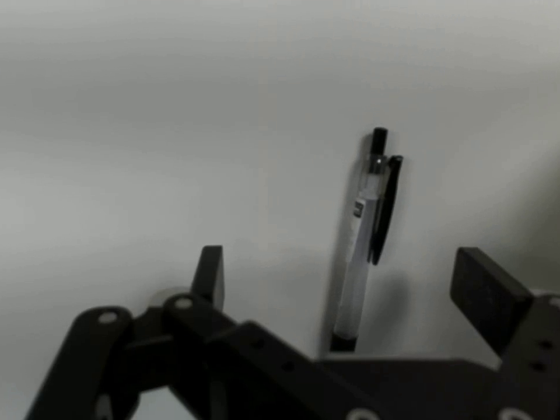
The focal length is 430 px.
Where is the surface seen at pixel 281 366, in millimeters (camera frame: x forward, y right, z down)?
(85, 0, 31)

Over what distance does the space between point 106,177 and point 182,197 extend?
0.113 feet

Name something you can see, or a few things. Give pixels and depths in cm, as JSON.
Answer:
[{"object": "pen", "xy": [361, 233], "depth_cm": 18.0}]

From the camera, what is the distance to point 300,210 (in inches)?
7.23

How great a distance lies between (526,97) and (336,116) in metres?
0.071

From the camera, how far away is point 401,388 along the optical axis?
8.9 cm

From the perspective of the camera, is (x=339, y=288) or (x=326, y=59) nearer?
(x=326, y=59)

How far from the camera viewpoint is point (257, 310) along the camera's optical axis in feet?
0.647

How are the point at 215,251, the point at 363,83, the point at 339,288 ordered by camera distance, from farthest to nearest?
the point at 339,288 > the point at 363,83 > the point at 215,251

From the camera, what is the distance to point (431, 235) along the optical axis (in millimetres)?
184

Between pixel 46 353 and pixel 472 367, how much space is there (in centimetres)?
19.9

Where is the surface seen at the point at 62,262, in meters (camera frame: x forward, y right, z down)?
(0.196, -0.102, 0.025)

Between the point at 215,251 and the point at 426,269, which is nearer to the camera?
the point at 215,251

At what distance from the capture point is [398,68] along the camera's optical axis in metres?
0.167

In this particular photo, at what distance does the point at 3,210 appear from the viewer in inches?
7.50

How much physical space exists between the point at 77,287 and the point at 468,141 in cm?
18.4

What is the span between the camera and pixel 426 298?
19.2 cm

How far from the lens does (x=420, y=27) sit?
0.534 feet
